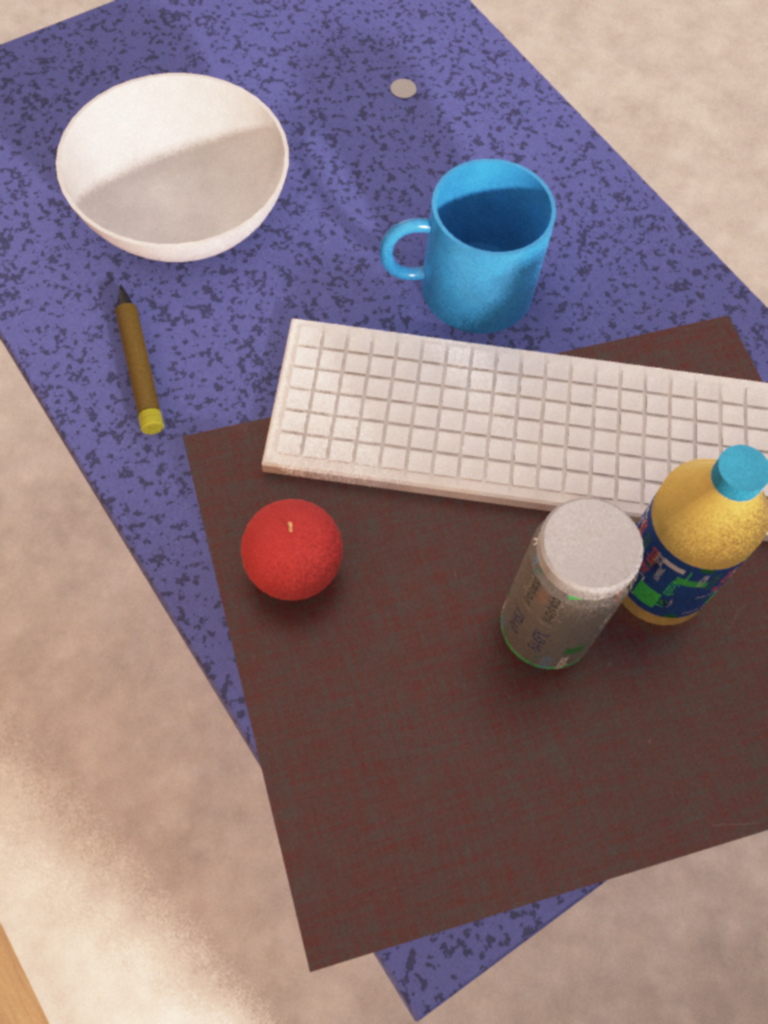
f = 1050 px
[request] how about the bottle at 699,533, is it farther than 1000 mm from the camera
[reply] No.
[request] From the camera's point of view, which is nearer: the keyboard at 496,419 or the coin at 403,89? Tell me briefly.
[reply] The keyboard, I think.
[request] Give me the depth of the bowl at 173,165. Roughly is fine. Tell me briefly.
[reply] Estimated at 883 mm.
[request] I'm trying to tell which is farther from the camera, pixel 415,145 or pixel 681,904. Tell me briefly.
[reply] It's pixel 681,904.
[request] Tell me how far into the scene pixel 277,419 sits, measured from the camera. Roughly is fine. Tell me briefly.
[reply] I'd say 772 mm.
[request] Which of these two is further from the camera: pixel 670,509, pixel 574,49? Tell me briefly.
[reply] Pixel 574,49, I'd say.
[request] Tell me the distance from the viewpoint to pixel 758,894. Roughly is fine. Tell me briefly.
[reply] 1246 mm or so.
[request] Estimate depth: pixel 517,468. Roughly is fine. Tell me briefly.
[reply] Estimated at 761 mm.
